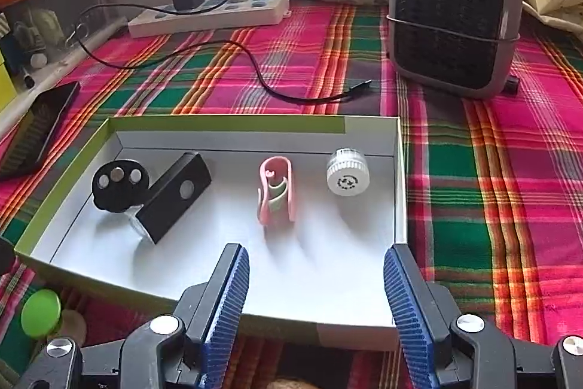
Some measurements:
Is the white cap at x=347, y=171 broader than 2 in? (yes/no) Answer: No.
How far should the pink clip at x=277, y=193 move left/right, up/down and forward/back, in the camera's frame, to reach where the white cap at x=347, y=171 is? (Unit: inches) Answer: Right 1.7 in, up 0.6 in, back 0.4 in.
